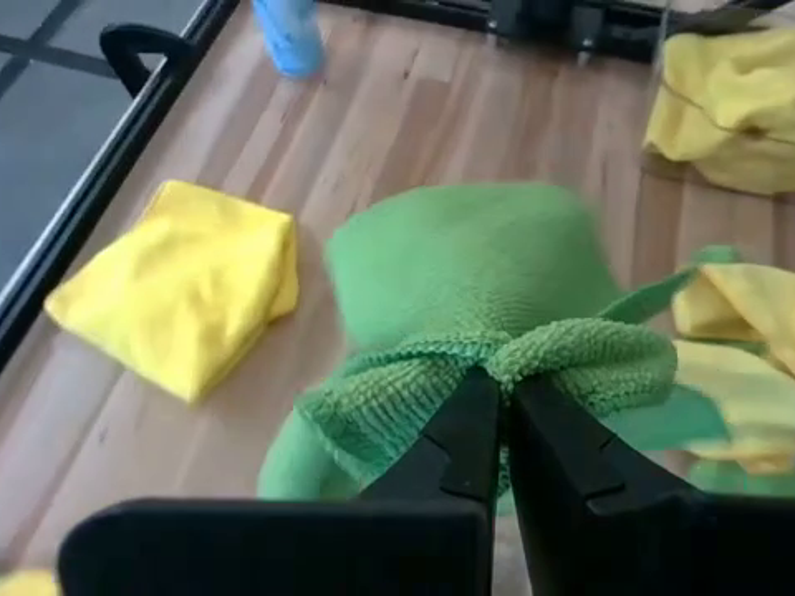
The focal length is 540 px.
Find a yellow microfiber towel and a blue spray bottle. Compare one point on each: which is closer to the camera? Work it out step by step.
Yellow microfiber towel: pixel (174, 298), depth ~ 42.9 cm
Blue spray bottle: pixel (292, 35), depth ~ 54.5 cm
Compare the depths: 42.9 < 54.5
Closer to the camera: yellow microfiber towel
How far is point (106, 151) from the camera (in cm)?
52.1
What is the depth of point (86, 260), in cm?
48.7
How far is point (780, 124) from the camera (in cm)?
47.0
